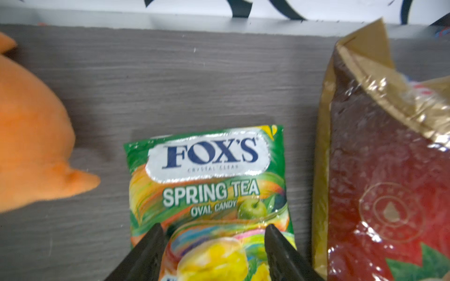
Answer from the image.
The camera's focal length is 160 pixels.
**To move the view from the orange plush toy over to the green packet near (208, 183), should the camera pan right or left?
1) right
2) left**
1

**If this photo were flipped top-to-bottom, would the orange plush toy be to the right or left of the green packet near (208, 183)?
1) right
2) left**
2

